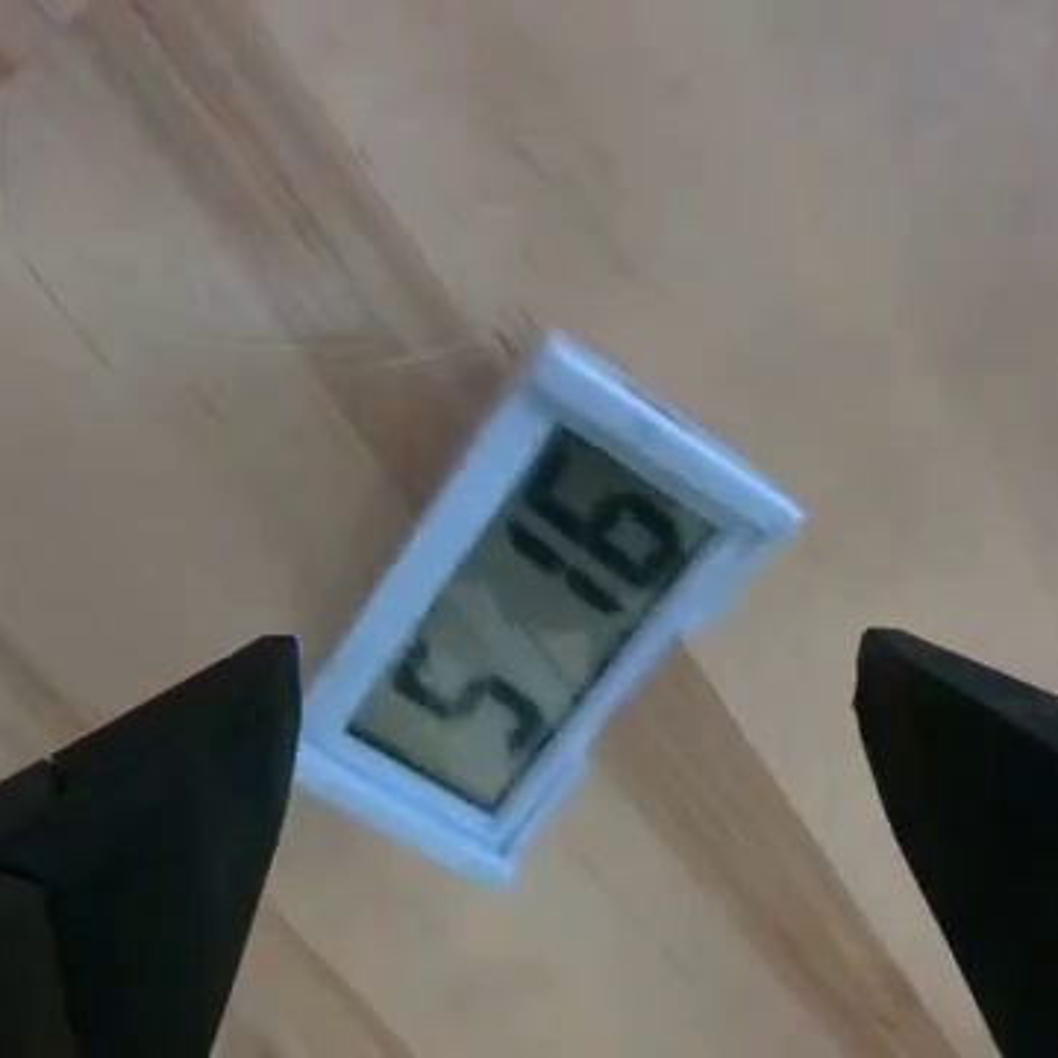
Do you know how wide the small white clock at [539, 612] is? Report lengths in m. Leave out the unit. 0.034
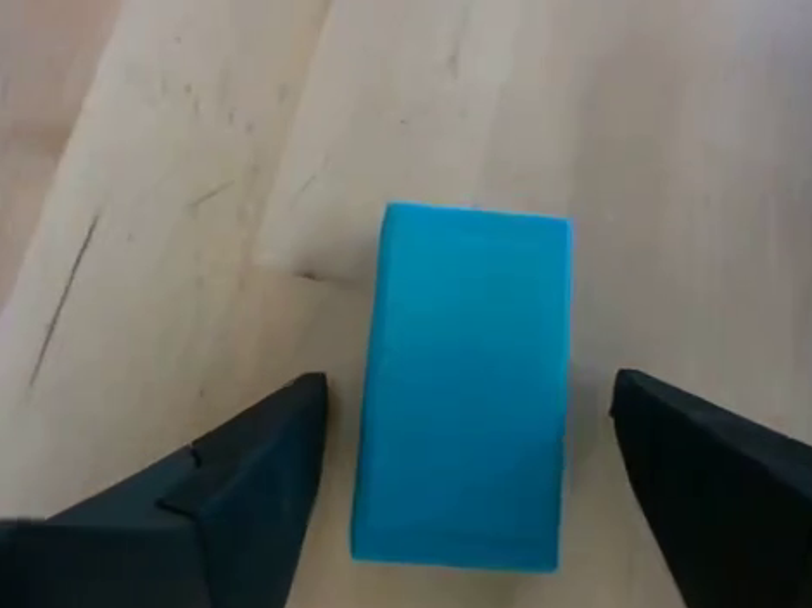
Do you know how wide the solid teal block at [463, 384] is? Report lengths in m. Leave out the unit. 0.034
